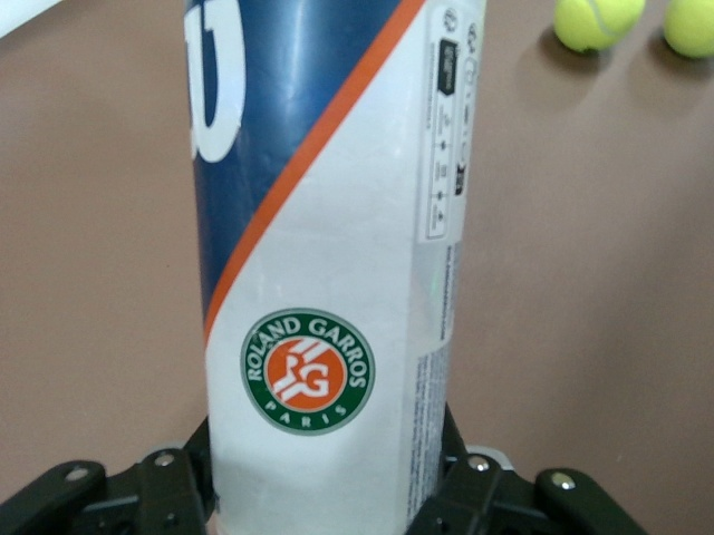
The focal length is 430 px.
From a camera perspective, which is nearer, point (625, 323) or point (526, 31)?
point (625, 323)

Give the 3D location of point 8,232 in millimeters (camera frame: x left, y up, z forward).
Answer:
(243, 28, 296)

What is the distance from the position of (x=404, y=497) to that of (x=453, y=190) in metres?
0.074

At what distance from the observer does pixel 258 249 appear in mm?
86

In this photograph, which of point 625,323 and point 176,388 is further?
point 625,323

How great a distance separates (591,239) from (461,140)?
27.9 centimetres

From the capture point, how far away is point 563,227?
32.4cm

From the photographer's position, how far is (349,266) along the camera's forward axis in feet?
0.280

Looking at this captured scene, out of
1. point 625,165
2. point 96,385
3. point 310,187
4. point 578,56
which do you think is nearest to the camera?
point 310,187

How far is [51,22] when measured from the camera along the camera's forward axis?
1.205ft

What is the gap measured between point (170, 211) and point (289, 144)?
26.3 centimetres

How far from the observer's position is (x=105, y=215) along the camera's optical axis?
30.5 cm

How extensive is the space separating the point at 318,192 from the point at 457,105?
32mm

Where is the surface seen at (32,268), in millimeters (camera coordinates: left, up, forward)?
(220, 3, 287)

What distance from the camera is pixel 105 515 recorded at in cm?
9.5

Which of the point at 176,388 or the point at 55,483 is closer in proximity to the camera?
the point at 55,483

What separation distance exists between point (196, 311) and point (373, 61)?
245 mm

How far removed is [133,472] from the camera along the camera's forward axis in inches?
4.02

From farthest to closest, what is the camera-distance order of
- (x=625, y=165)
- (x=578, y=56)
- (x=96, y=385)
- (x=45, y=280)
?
(x=578, y=56) > (x=625, y=165) > (x=45, y=280) > (x=96, y=385)

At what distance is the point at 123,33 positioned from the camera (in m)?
0.368

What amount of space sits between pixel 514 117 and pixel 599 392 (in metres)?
0.225

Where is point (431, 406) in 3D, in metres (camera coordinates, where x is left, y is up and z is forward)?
(-0.017, -0.032, 0.103)

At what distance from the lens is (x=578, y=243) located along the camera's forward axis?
0.319 m
